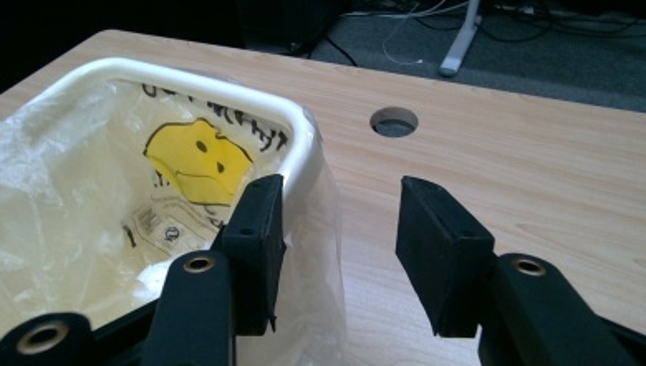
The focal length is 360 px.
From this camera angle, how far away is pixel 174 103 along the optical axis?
200 millimetres

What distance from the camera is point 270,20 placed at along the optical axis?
1.622m

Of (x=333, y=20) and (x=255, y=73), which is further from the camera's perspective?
(x=333, y=20)

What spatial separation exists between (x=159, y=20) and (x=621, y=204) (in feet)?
4.600

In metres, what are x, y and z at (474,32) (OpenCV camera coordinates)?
(0.684, -0.683, 1.639)

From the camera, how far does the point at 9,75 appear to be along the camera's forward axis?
2.910 feet

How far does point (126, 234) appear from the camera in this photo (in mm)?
247

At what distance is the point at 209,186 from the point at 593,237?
284mm

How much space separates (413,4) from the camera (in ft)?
6.211

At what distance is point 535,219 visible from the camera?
0.291 meters

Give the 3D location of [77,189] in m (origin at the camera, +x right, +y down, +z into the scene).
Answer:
(-0.146, 0.004, 0.207)

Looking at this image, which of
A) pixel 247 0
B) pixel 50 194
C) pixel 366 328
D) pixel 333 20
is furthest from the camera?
pixel 333 20

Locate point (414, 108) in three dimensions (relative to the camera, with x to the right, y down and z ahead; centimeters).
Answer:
(9.9, -8.1, 39.3)

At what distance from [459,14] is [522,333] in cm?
203.4

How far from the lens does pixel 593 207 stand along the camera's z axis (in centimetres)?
29.3

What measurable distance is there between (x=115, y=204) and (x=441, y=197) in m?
0.219

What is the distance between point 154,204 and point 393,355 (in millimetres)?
191

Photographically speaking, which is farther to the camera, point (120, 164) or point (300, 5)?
point (300, 5)

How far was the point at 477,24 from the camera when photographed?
170.7 cm

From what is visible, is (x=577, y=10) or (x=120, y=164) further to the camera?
(x=577, y=10)

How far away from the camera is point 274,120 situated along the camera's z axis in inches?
6.72

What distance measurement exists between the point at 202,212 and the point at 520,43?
1.755 metres

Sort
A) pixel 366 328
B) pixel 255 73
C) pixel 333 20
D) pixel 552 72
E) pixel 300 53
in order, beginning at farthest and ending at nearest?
pixel 333 20
pixel 300 53
pixel 552 72
pixel 255 73
pixel 366 328
